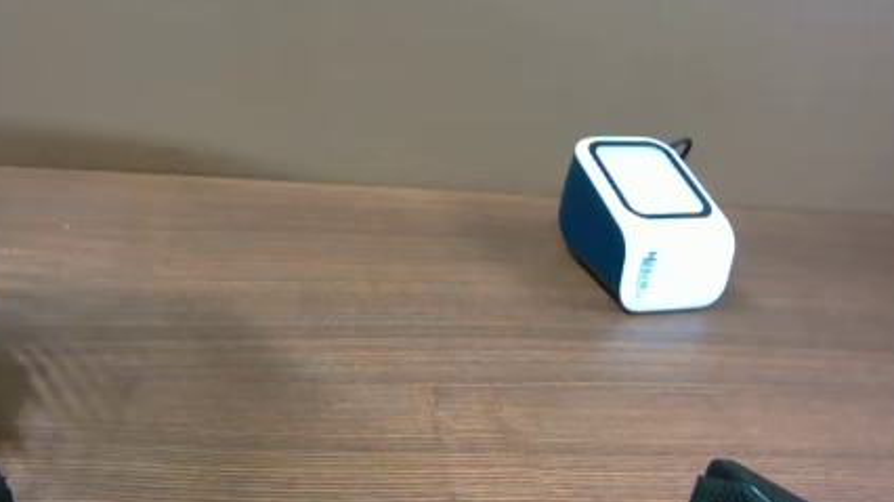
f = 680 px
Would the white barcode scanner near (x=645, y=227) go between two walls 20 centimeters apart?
Yes

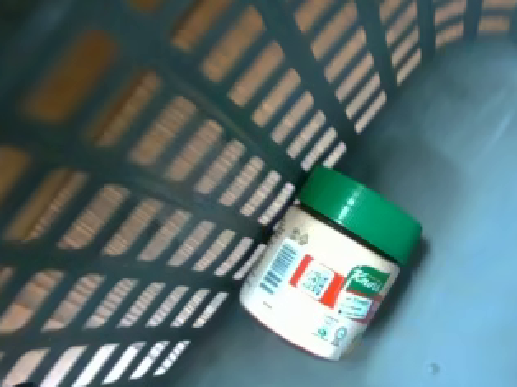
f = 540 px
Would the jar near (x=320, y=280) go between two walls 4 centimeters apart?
No

